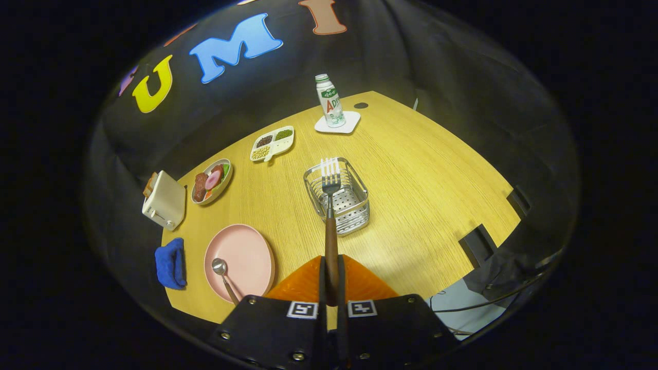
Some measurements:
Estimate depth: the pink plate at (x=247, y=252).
About 29.4 centimeters.
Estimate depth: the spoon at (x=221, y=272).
About 26.2 centimeters.
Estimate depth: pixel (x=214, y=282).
About 24.2 centimeters.
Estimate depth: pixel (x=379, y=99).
About 62.9 centimeters.
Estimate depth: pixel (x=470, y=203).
About 25.2 centimeters.
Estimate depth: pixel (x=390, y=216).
About 28.6 centimeters.
